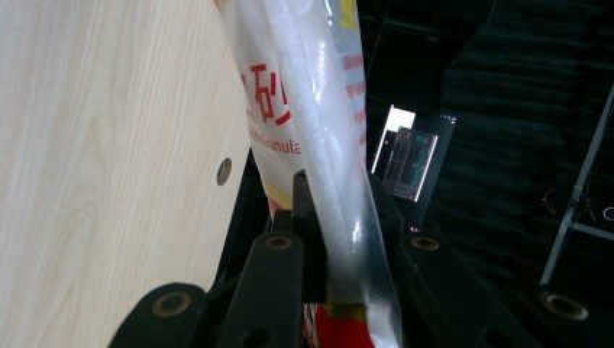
the spot at pixel (128, 52) depth from viewpoint ... 0.28m
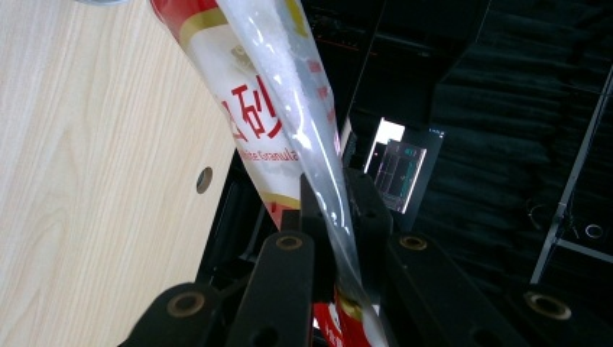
the spot at pixel (516, 46) depth from viewpoint ... 1.69m
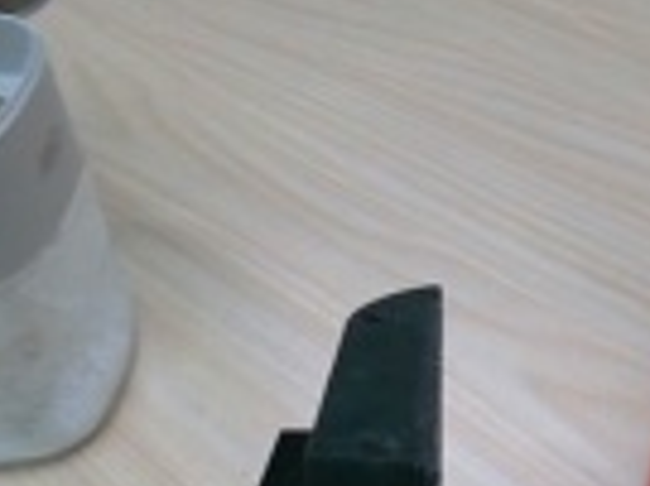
the spot at pixel (247, 262) depth from viewpoint ... 0.36m
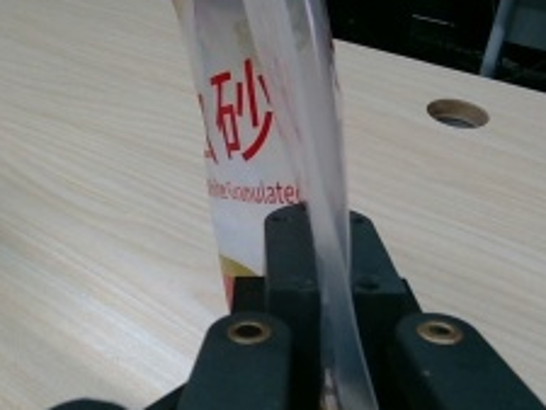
the spot at pixel (435, 27) depth from viewpoint ... 1.91m
